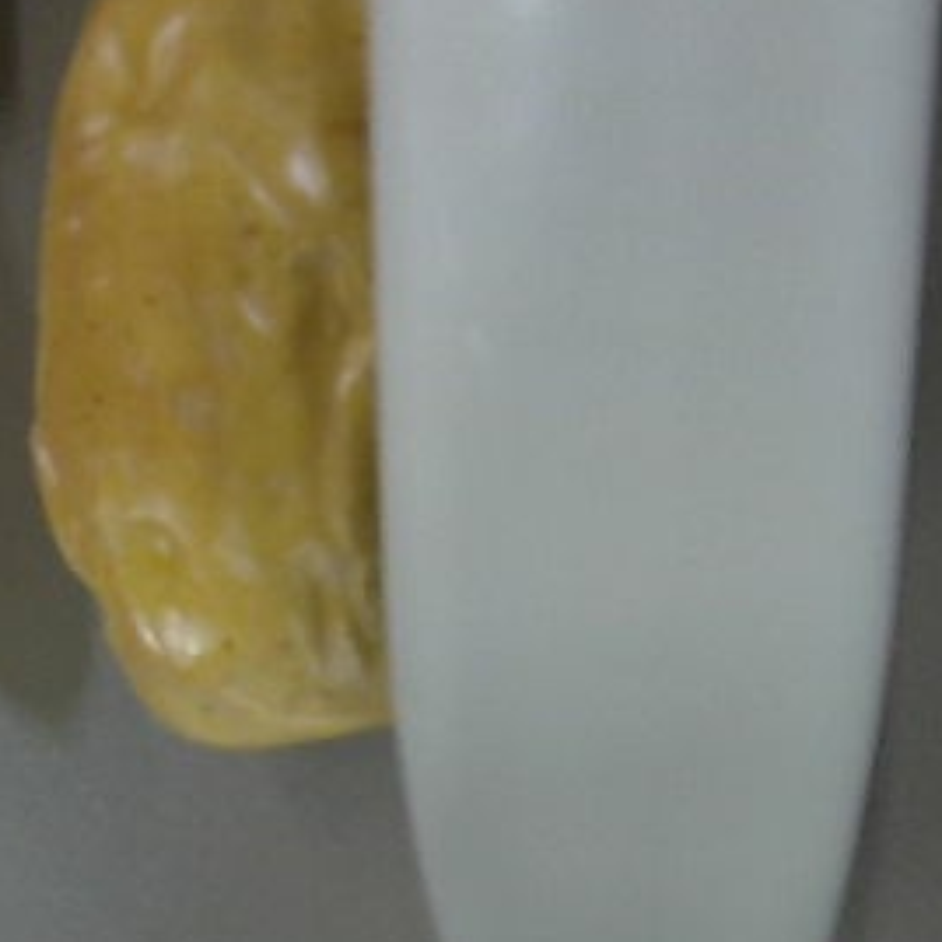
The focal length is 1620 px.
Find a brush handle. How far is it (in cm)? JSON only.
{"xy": [656, 78], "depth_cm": 9.1}
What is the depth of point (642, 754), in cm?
10.3
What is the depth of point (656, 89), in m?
0.09
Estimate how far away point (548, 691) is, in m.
0.10
